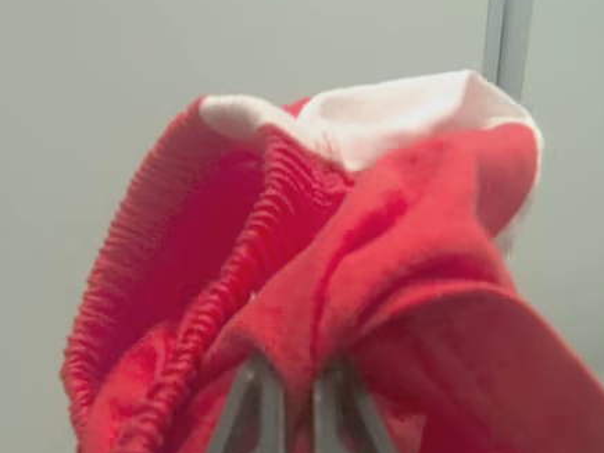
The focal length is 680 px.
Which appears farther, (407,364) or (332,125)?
(332,125)

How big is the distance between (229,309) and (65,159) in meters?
0.579

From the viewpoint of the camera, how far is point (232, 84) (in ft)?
2.361

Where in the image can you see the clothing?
[381, 250]

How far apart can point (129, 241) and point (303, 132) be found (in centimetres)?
4.3

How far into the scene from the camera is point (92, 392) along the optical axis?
135 mm

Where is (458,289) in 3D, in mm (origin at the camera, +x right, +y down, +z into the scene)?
(21, 9, 90)

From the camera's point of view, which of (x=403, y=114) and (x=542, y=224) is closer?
(x=403, y=114)

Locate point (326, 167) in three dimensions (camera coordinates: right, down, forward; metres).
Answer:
(0.005, -0.011, 0.133)

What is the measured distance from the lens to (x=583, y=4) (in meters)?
0.937

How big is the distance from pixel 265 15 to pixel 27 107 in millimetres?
256

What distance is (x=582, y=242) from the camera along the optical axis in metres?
1.047

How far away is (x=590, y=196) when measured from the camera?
1033mm

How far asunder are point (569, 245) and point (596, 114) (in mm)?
193

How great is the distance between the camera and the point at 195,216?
5.57 inches

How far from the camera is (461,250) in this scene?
9.3cm

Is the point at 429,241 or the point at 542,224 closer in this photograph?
the point at 429,241

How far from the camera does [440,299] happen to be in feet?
0.295
